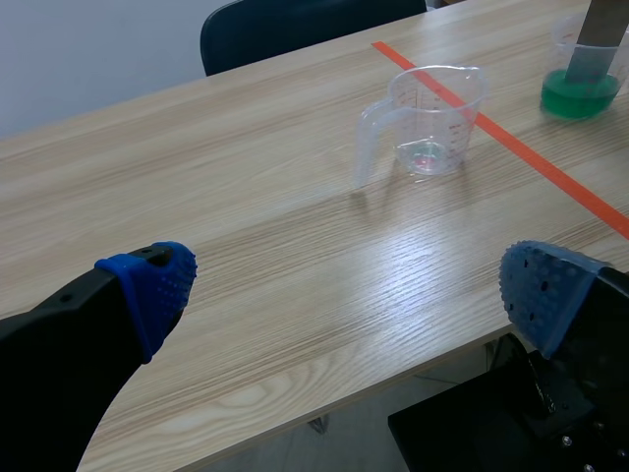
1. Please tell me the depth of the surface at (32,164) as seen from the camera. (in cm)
~54.5 cm
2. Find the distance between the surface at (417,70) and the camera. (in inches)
~15.8 in
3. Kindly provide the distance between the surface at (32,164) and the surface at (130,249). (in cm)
~27.8 cm
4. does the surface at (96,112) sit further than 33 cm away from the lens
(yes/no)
Yes
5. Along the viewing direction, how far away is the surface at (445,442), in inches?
~17.7 in
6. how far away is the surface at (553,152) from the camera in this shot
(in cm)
~41.5 cm
